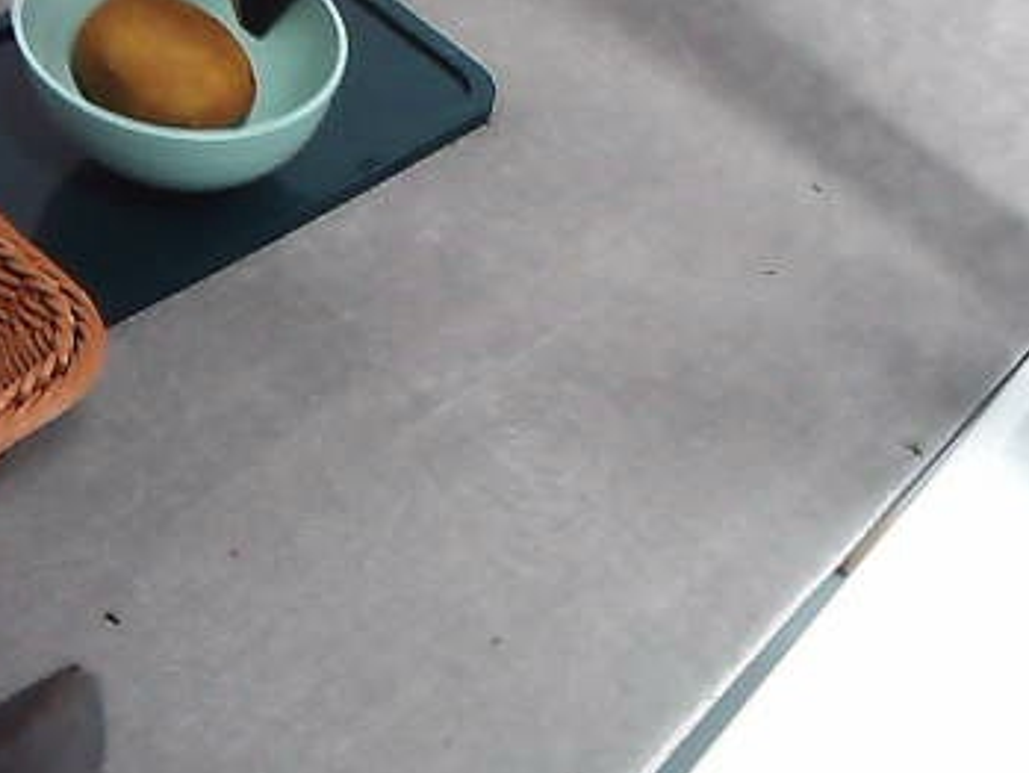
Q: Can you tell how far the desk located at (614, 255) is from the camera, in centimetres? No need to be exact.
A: 59 centimetres.
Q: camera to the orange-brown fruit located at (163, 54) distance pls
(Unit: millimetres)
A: 518 millimetres.
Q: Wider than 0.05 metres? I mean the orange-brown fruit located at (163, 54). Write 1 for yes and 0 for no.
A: 1
